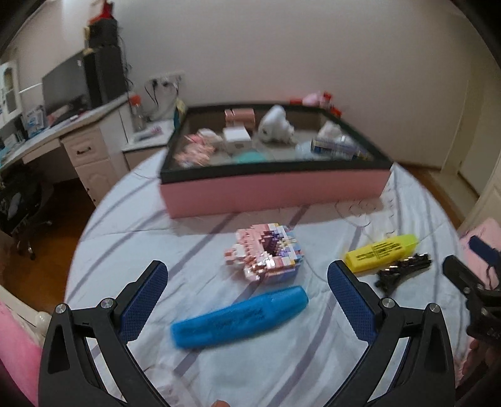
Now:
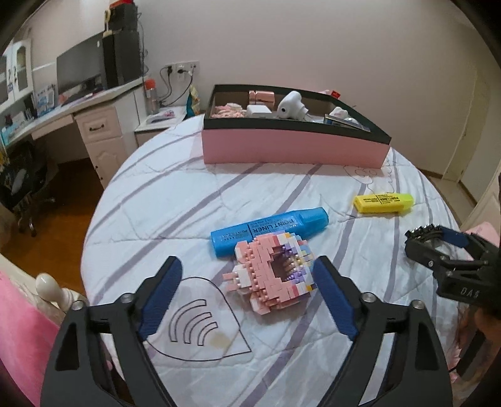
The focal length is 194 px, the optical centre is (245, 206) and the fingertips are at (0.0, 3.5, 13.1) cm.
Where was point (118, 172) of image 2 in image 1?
[88, 228]
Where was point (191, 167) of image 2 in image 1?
[154, 227]
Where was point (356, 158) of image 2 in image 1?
[351, 191]
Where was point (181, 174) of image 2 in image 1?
[143, 237]
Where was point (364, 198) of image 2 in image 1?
[357, 254]
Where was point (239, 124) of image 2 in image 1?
[201, 174]
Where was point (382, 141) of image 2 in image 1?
[381, 168]
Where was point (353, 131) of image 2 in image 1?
[344, 163]
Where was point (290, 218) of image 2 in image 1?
[258, 306]
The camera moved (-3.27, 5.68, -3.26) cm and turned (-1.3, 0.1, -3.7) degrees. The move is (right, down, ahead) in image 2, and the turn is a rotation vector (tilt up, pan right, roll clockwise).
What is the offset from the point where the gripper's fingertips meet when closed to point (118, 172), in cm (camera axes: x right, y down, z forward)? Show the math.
Same point in image 1: (88, 228)
Lens distortion: too large to triangulate
Depth ~ 21.1 cm
Right of the camera ~ -16.6 cm
Down from the camera ~ -4.4 cm
Offset = (right, down, depth) - fingertips = (-16.6, -4.4, 21.1) - (0.0, 3.5, 13.1) = (-16.6, -7.9, 8.0) cm
Is that point where the fingertips would close? no
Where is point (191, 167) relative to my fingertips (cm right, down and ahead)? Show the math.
Same point in image 1: (154, 227)
Lens distortion: small
Without the rotation = (154, 227) rotated by (1.3, -0.1, 3.7) degrees = (153, 217)
Disparity in y = 217 - 167 = 50 px
Pixels from centre = 217 - 206 = 11 px
Depth = (focal length * move down - pixels from centre * move ahead) / disparity = (194 * 5.68 - 11 * (-3.26)) / 50 = (1101.92 - (-35.86)) / 50 = 1137.78 / 50 = 22.8 cm
Right of the camera ~ -6.7 cm
Down from the camera ~ -4.7 cm
Offset = (right, down, depth) - fingertips = (-6.7, -4.7, 22.8) - (0.0, 3.5, 13.1) = (-6.7, -8.2, 9.7) cm
Is that point where the fingertips would close? no
